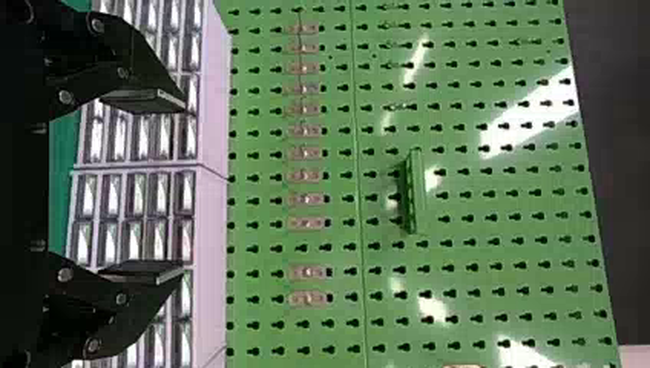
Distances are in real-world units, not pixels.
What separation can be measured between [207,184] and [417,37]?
56.4 centimetres

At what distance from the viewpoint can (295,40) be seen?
2.484 feet

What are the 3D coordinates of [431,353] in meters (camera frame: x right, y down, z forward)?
(0.206, 0.327, 0.645)

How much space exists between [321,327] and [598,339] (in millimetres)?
549

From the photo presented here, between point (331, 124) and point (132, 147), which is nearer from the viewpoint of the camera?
point (132, 147)

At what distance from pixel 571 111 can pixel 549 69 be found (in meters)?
0.105

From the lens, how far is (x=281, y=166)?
27.96 inches

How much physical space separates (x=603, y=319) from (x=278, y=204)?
69.5 cm

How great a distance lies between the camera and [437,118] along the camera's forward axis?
2.372 ft

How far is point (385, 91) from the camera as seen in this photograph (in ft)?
2.408

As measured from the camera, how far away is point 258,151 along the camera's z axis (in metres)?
0.716

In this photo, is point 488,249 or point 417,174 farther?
point 488,249

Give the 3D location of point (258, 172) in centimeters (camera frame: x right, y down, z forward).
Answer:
(-14.5, -3.1, 70.9)

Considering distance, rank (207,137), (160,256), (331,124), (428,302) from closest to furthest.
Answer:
(160,256)
(207,137)
(428,302)
(331,124)

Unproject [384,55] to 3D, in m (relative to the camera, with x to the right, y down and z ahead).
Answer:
(0.130, -0.297, 0.748)

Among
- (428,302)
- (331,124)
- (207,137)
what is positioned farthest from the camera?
(331,124)

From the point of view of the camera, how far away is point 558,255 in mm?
673

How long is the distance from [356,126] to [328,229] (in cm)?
23.0

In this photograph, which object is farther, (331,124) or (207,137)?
(331,124)

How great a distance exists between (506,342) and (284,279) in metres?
0.463

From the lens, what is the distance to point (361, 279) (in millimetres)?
670

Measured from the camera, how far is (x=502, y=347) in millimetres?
649

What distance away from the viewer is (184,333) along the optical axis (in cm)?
51.2
